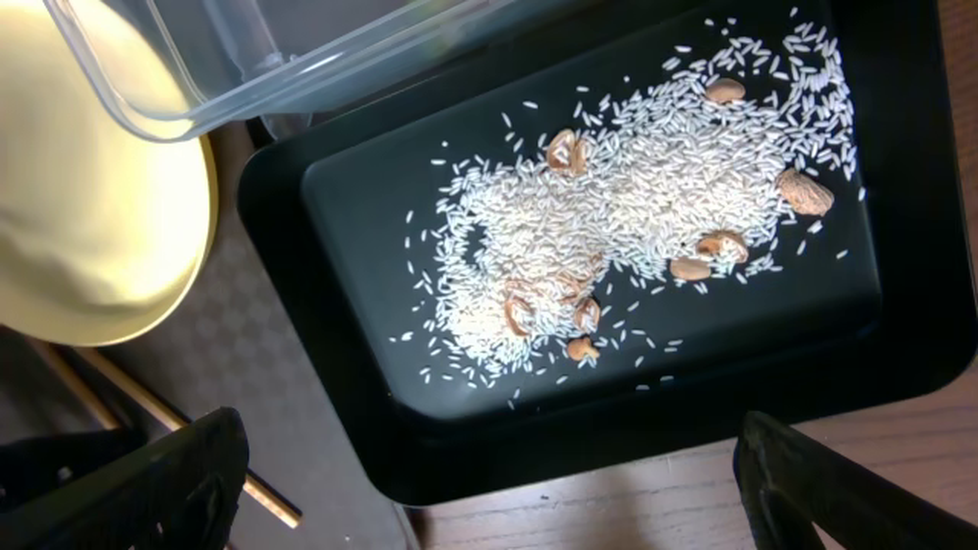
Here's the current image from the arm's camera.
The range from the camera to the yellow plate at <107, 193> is 0.262 m.
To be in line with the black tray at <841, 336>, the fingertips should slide 0.172 m right.
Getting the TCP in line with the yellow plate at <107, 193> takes 0.202 m left and 0.001 m up.
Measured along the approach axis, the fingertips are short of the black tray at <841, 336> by 0.133 m.
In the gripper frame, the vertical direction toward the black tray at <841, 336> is down.
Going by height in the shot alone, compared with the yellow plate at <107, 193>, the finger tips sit lower.
